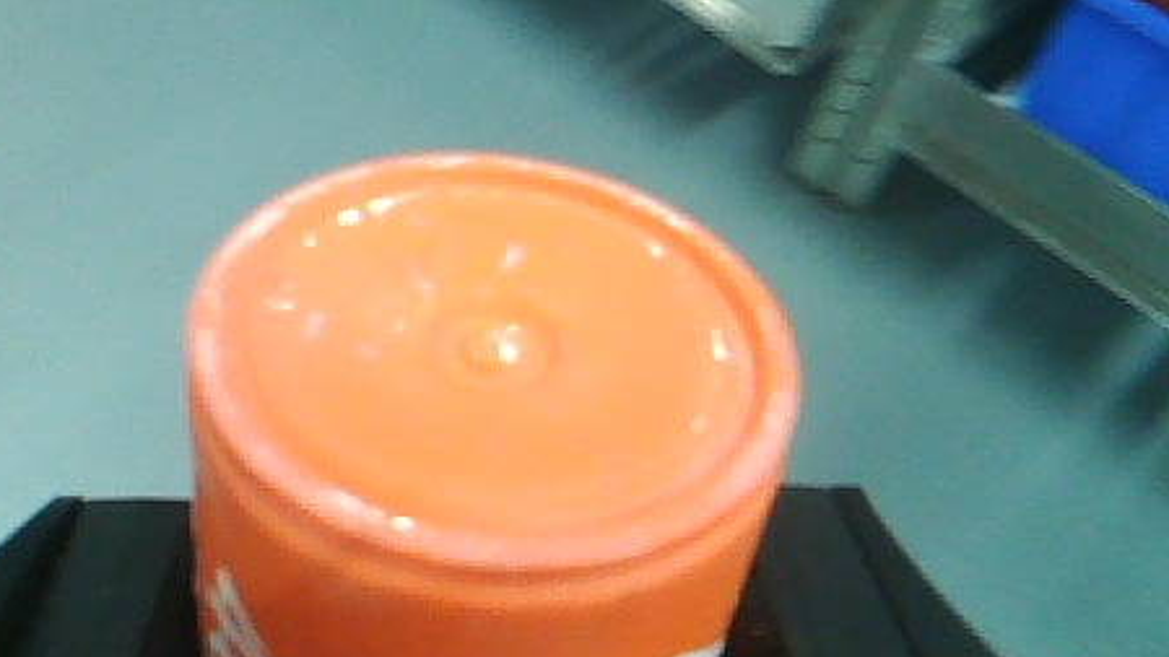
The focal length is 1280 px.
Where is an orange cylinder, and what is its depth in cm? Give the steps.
Position in the image: (497, 390)
Edges: (196, 521), (762, 521)
Span in pixels = 762 - 196 = 566 px
True span ≈ 4.4 cm
Depth = focal length * true span / span in pixels = 1280 * 4.4 / 566 = 10.0 cm
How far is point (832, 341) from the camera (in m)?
1.498
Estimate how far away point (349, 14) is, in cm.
173.1
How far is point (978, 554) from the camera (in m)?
1.350
